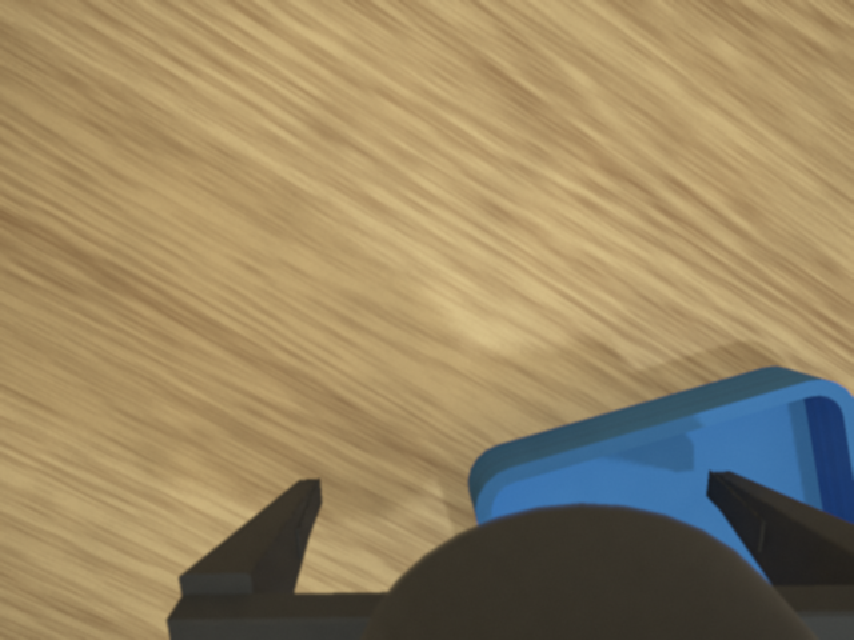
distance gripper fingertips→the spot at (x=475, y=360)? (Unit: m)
~0.034 m.
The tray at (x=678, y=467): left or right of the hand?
Right.
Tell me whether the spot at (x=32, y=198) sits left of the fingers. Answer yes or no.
Yes.
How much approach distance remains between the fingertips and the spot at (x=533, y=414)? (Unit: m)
~0.009 m.
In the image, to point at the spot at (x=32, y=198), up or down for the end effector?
Up.
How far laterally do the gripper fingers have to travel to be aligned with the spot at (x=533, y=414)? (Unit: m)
Right: 0.006 m.
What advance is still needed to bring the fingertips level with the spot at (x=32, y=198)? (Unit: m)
~0.006 m.
